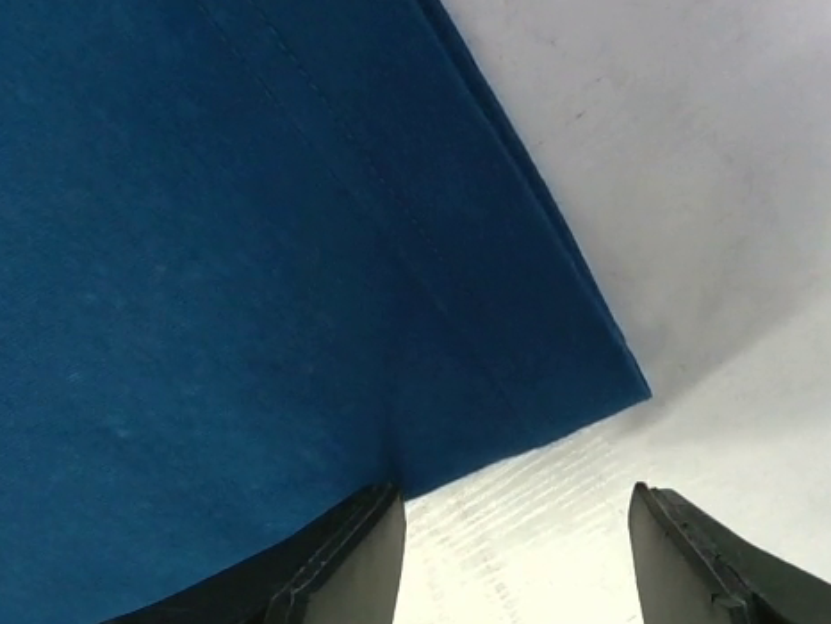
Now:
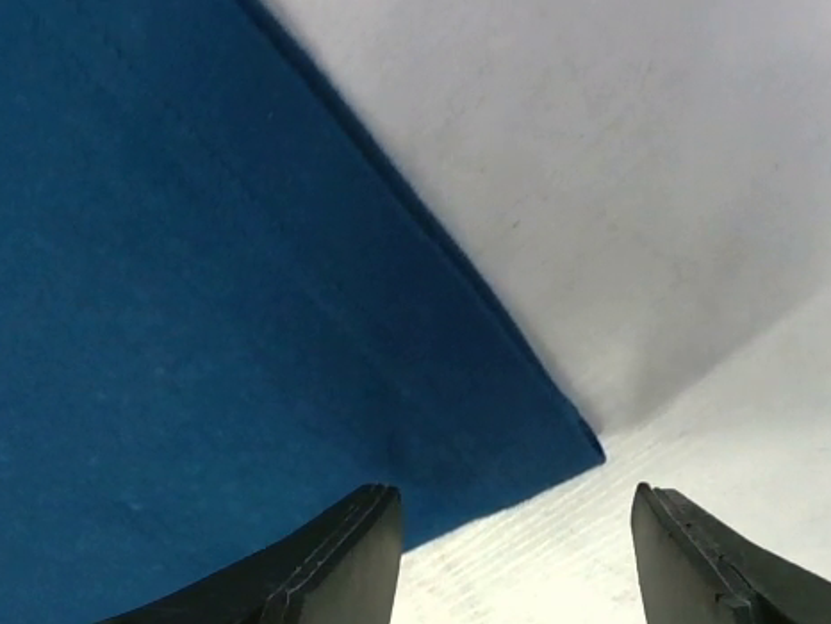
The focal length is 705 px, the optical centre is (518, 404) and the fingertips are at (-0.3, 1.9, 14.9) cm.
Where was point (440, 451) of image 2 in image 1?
[473, 378]
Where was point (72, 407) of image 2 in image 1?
[54, 309]
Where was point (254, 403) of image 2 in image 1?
[266, 313]
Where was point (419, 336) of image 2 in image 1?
[464, 239]
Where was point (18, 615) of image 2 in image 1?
out of view
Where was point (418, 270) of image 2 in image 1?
[470, 158]
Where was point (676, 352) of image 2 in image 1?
[737, 278]
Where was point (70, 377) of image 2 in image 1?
[54, 271]
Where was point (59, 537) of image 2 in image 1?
[32, 467]
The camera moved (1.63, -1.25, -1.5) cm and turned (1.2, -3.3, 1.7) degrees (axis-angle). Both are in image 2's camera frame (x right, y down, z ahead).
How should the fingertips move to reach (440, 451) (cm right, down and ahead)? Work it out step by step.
Match in image 1: (473, 378)
Lens distortion: small
With the camera's turn undone = (473, 378) rotated by (-1.2, 3.3, -1.7) degrees = (513, 394)
Parallax in x = 513 - 440 = 73 px
Pixels from centre = 513 - 518 = -5 px
Depth = (focal length * move right - pixels from centre * move ahead) / parallax = (705 * 1.63 - (-5) * (-1.5)) / 73 = (1149.15 - 7.5) / 73 = 1141.65 / 73 = 15.6 cm
Right of the camera = (x - centre x) * depth / focal length = (440 - 518) * 15.6 / 705 = -1.7 cm
Down from the camera = (y - centre y) * depth / focal length = (451 - 404) * 15.6 / 705 = 1.0 cm
Offset = (right, down, depth) - fingertips = (-1.7, 1.0, 15.6) - (-0.3, 1.9, 14.9) = (-1.4, -0.9, 0.7) cm
Between the fingers? maybe
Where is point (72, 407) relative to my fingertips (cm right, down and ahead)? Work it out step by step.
Match in image 1: (54, 309)
Lens distortion: small
With the camera's turn undone = (54, 309) rotated by (-1.2, 3.3, -1.7) degrees = (109, 340)
Parallax in y = 340 - 407 = -67 px
Pixels from centre = 340 - 404 = -64 px
Depth = (focal length * move down - pixels from centre * move ahead) / parallax = (705 * (-1.25) - (-64) * (-1.5)) / (-67) = (-881.25 - 96) / (-67) = -977.25 / (-67) = 14.6 cm
Right of the camera: about -9.4 cm
Down from the camera: about 0.1 cm
Offset = (right, down, depth) - fingertips = (-9.4, 0.1, 14.6) - (-0.3, 1.9, 14.9) = (-9.1, -1.8, -0.3) cm
Between the fingers? no
